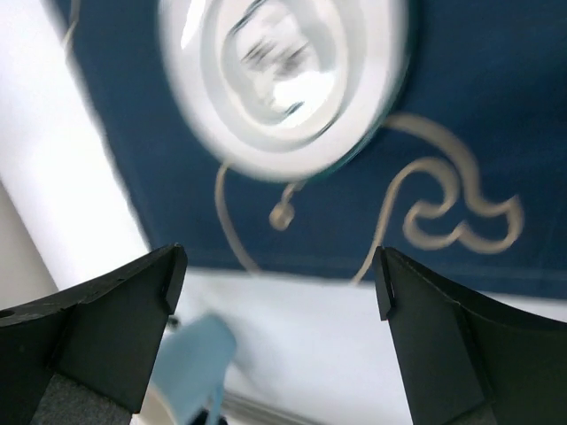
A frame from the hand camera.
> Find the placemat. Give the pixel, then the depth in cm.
column 478, row 133, 18.8 cm
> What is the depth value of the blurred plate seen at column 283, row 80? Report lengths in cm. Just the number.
23.3
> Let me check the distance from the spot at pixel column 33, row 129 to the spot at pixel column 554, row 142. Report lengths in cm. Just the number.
54.8
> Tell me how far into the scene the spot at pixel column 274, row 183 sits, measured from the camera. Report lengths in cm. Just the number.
27.4
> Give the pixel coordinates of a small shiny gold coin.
no small shiny gold coin in this image
